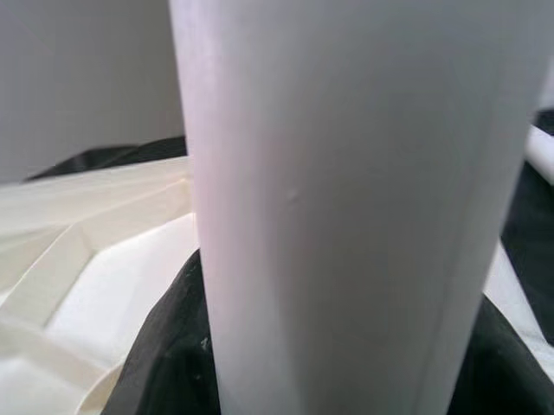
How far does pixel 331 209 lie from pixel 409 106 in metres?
0.017

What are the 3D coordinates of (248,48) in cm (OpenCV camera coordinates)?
(-0.4, -2.0, 4.6)

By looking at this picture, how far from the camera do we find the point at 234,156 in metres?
0.052

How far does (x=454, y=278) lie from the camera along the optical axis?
5.8 centimetres

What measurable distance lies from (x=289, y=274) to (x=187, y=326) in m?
0.021

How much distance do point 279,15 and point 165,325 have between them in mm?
51

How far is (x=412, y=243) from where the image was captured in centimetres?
5.2

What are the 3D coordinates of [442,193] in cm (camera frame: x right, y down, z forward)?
(2.4, -0.1, 5.1)

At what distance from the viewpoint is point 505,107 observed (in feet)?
0.165

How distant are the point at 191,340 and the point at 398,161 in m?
0.043

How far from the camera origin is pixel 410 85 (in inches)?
1.76

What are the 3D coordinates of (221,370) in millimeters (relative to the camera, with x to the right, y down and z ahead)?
(-10, 29, 60)

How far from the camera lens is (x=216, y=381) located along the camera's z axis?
61mm

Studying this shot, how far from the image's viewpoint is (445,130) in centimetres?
4.8

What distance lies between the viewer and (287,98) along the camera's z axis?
47mm

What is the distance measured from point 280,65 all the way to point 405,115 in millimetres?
18

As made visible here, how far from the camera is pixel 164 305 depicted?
0.213 ft
